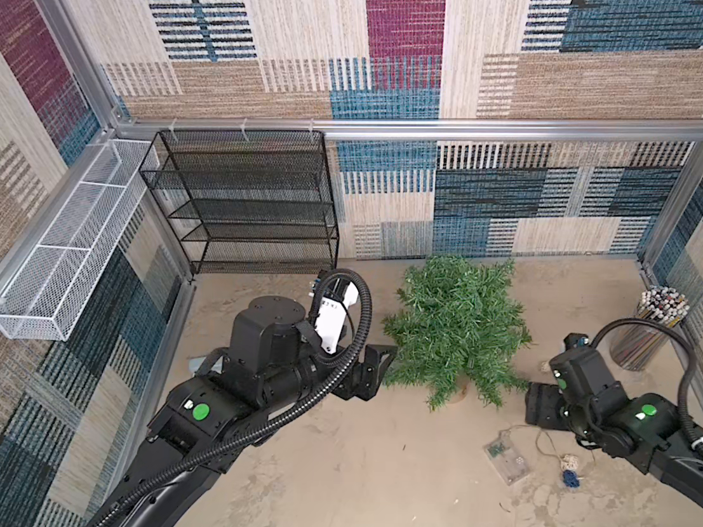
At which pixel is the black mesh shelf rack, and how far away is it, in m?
(221, 193), 1.105 m
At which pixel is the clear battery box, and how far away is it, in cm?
(502, 451), 90.9 cm
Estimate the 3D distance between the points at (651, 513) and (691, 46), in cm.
83.6
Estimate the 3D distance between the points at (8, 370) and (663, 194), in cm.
131.1
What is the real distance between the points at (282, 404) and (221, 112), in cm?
69.1
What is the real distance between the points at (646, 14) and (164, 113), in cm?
90.1
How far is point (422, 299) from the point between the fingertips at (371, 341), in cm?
12.2
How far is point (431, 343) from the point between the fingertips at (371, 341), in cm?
12.9
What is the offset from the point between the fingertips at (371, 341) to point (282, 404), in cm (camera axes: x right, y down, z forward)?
-8.5, 5.7, -15.2
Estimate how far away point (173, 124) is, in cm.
93.5
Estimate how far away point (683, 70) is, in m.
0.906
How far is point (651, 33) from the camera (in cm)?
85.3
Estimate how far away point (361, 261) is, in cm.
127.3
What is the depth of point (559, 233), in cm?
122.8
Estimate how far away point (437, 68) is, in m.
0.894
